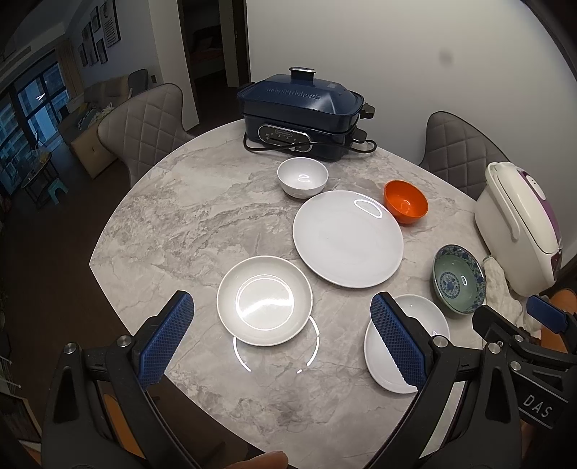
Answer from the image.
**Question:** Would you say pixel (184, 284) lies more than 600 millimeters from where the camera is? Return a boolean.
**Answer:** false

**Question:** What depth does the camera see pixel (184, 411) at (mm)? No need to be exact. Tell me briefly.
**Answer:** 752 millimeters.

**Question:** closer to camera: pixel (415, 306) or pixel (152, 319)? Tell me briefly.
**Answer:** Pixel (152, 319) is nearer the lens.

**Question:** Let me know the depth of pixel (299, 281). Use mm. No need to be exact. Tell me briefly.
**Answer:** 374 millimeters from the camera.

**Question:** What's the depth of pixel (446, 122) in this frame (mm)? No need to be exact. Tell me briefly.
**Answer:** The camera is 640 millimeters from pixel (446, 122).

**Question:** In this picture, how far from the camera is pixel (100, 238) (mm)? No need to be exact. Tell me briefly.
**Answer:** 431 millimeters.

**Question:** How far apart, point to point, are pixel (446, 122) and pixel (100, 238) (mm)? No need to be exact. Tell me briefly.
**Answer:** About 1239 millimeters, straight-line.

